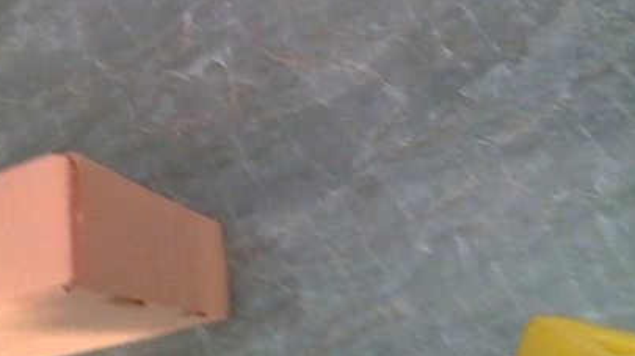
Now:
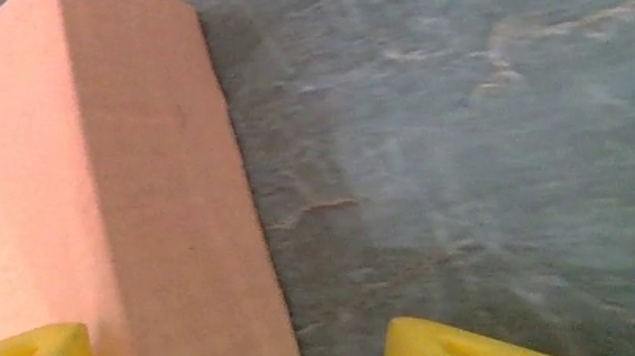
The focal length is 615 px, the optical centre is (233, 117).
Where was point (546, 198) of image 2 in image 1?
[186, 174]
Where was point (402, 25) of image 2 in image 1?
[147, 119]
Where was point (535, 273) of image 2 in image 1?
[181, 199]
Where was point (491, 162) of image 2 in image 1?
[171, 164]
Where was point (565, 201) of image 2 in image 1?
[191, 174]
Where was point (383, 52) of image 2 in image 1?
[140, 129]
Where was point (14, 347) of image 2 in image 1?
on the gripper
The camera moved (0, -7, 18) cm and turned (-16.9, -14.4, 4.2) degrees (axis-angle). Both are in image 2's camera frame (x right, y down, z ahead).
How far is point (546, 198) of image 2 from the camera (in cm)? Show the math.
In image 1: (186, 174)
Lens distortion: small
Corrected for the turn = (186, 174) rotated by (16.9, 14.4, -4.2) degrees = (341, -13)
Disparity in y = -13 − 198 = -211 px
Pixels from centre = -13 − 117 = -130 px
Depth = (focal length × move down − pixels from centre × move ahead) / disparity = (615 × (-7) − (-130) × 18) / (-211) = (-4305 − (-2340)) / (-211) = -1965 / (-211) = 9.3 cm
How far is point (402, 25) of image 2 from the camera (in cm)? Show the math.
In image 1: (147, 119)
Lens distortion: small
Corrected for the turn = (147, 119) rotated by (16.9, 14.4, -4.2) degrees = (297, -67)
Disparity in x = 297 − 402 = -105 px
Pixels from centre = 297 − 233 = 64 px
Depth = (focal length × move right − pixels from centre × move ahead) / disparity = (615 × 0 − 64 × 18) / (-105) = (0 − 1152) / (-105) = -1152 / (-105) = 11.0 cm
